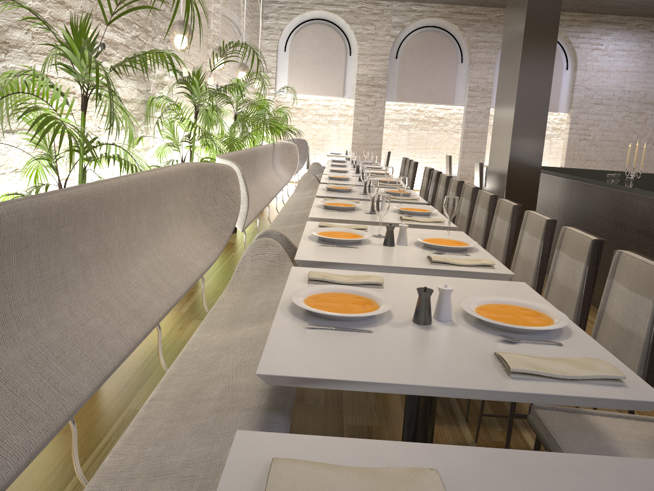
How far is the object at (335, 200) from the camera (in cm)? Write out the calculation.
Opposite edges: (322, 198), (359, 202)
Actual span: about 28.9 cm
Apparent span = sqrt((359 - 322)^2 + (202 - 198)^2) = 37 px
Focal length: about 570 px
Distance = focal length * actual span / apparent span = 570 * 28.9 / 37 = 445.2 cm
